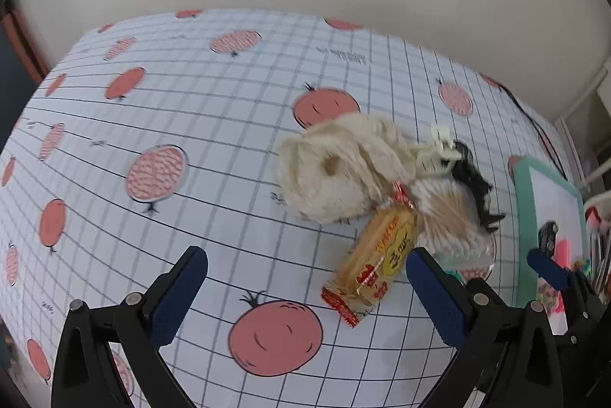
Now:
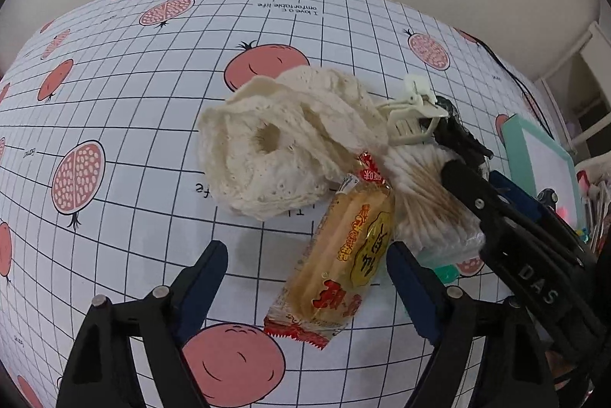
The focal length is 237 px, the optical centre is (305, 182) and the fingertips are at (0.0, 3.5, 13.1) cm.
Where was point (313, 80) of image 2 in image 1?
[365, 125]
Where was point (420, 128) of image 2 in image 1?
[441, 165]
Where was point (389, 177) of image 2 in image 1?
[414, 201]
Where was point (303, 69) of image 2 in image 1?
[358, 116]
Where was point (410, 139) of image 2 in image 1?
[432, 174]
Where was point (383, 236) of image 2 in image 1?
[406, 241]
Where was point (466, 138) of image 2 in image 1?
[475, 176]
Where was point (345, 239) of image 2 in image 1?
[381, 238]
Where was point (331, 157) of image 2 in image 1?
[376, 184]
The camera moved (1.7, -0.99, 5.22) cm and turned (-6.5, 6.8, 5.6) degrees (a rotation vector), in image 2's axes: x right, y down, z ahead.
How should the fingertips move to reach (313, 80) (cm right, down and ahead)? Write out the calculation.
Same point in image 1: (365, 125)
Lens distortion: too large to triangulate
Depth ≈ 14.0 cm
Right of the camera ≈ 0.5 cm
Down from the camera ≈ -6.5 cm
Offset = (right, down, depth) − fingertips = (0.5, -6.5, 14.0) − (0.0, 3.5, 13.1) = (0.5, -10.0, 0.9) cm
Would the fingertips close on that exact spot? no
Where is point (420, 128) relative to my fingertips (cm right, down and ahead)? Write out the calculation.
Same point in image 1: (441, 165)
Lens distortion: too large to triangulate
Depth ≈ 14.9 cm
Right of the camera ≈ 8.1 cm
Down from the camera ≈ -3.8 cm
Offset = (right, down, depth) − fingertips = (8.1, -3.8, 14.9) − (0.0, 3.5, 13.1) = (8.1, -7.3, 1.8) cm
Would the fingertips close on that exact spot? no
